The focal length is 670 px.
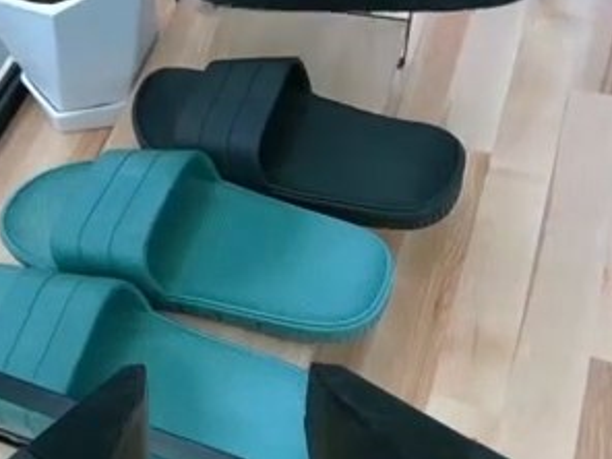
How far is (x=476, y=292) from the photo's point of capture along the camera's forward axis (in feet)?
1.626

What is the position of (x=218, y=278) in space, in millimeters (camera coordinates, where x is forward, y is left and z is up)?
(421, 56, -31)

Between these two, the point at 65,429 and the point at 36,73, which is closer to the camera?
the point at 65,429

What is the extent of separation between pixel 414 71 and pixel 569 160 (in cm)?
14.3

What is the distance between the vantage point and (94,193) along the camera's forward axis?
0.447 metres

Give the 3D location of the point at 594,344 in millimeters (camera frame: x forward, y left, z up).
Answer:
(476, -183, -76)

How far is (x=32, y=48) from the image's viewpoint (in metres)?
0.493

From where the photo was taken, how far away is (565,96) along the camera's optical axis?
591mm

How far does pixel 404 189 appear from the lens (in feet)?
1.473

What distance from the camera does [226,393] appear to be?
1.235ft

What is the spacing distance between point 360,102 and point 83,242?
23.6cm

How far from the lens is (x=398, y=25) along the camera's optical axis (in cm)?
57.6

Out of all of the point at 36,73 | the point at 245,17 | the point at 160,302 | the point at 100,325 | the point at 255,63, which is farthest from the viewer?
the point at 245,17

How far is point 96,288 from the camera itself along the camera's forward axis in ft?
1.205

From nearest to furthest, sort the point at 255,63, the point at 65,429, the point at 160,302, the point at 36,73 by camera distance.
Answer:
the point at 65,429
the point at 160,302
the point at 255,63
the point at 36,73

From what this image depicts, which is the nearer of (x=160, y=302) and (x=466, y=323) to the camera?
(x=160, y=302)

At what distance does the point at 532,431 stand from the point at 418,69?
0.311 m

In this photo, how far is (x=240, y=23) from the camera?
22.86 inches

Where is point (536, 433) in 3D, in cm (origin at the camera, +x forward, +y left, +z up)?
(44.4, -14.0, -12.8)

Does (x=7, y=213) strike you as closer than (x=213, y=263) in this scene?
No

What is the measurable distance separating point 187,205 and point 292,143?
0.085 meters

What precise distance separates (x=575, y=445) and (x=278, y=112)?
28.0cm

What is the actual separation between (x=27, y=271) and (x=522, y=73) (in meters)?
0.431
